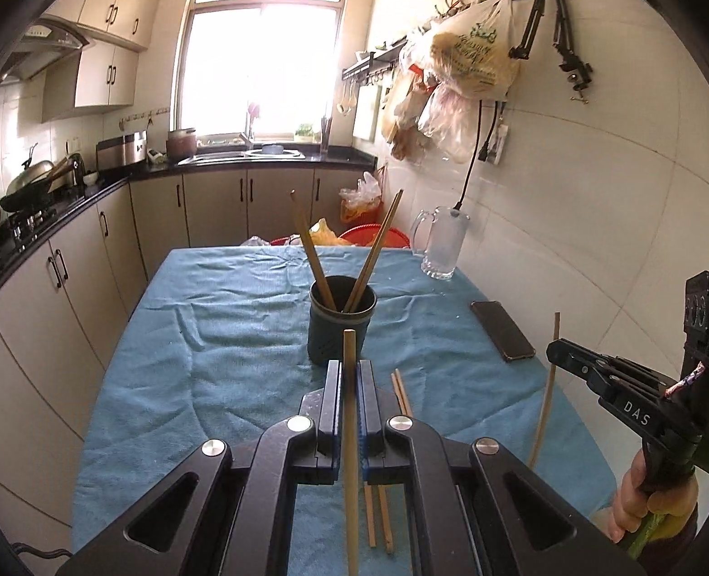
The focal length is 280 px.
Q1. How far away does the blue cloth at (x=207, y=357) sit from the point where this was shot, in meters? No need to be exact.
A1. 0.34 m

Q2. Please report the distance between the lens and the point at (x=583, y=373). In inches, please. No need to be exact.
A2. 6 in

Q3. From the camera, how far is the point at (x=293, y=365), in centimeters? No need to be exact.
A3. 36 cm

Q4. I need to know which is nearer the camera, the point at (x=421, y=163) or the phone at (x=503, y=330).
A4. the phone at (x=503, y=330)

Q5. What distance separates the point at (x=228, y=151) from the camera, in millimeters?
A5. 1574 mm

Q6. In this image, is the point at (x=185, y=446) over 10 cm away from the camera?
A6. yes

